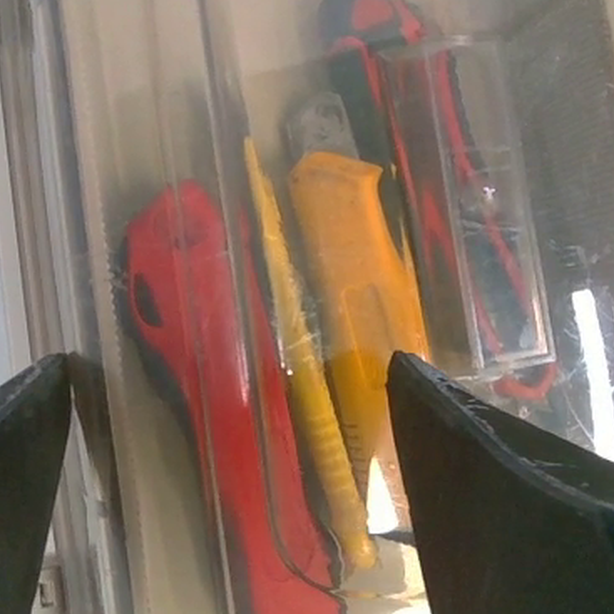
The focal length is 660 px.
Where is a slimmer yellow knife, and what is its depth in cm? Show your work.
Pixel: (313, 410)
Edges: (251, 188), (359, 568)
Size in the image = √((359 − 251)² + (568 − 188)²) = 395 px
True size ≈ 11.0 cm
Distance from the camera = focal length × true size ÷ size in the image = 660 × 11.0 ÷ 395 = 18.4 cm
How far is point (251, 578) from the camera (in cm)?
17.1
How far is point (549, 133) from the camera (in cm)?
21.6
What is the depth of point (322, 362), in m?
0.186
